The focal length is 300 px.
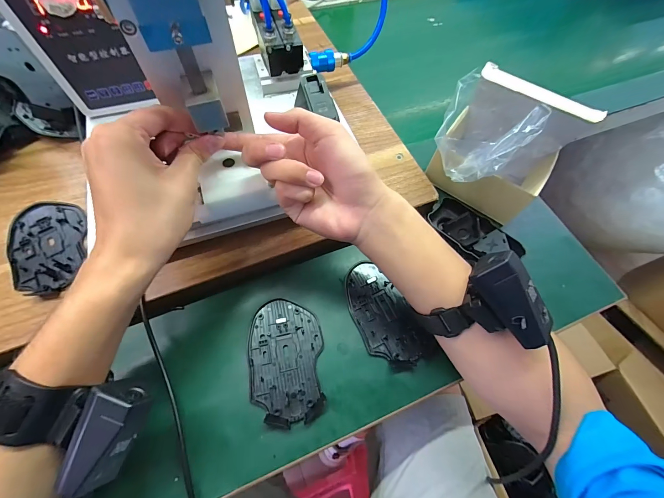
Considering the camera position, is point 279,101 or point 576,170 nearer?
point 279,101

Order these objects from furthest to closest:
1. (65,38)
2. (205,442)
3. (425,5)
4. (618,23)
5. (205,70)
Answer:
1. (618,23)
2. (425,5)
3. (65,38)
4. (205,442)
5. (205,70)

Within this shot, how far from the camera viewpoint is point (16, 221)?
1.048ft

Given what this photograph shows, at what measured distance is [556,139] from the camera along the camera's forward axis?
0.32 meters

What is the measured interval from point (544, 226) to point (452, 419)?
0.29m

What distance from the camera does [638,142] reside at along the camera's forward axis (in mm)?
753

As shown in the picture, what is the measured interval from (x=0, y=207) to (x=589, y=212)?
1366 millimetres

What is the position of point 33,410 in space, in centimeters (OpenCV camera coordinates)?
(-18.3, 9.8, 18.2)

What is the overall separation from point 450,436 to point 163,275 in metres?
0.42

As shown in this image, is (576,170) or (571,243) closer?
(571,243)

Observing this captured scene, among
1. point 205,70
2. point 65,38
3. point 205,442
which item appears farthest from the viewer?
point 65,38

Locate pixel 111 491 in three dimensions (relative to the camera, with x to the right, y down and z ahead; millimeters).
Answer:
(-179, 197, 242)

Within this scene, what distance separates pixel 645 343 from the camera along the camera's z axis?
87.0 centimetres

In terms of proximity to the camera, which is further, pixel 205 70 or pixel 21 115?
pixel 21 115

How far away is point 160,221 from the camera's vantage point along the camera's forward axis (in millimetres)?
208

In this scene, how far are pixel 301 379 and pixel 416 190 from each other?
24.8 centimetres

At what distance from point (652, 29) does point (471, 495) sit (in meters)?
1.12

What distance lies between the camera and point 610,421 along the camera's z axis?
0.780 ft

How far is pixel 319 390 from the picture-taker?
11.31 inches

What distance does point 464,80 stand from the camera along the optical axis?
1.032 feet

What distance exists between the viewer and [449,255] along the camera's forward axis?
25.5 centimetres

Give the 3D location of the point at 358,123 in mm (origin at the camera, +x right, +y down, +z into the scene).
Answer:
(37, -175, 416)

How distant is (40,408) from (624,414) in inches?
40.26
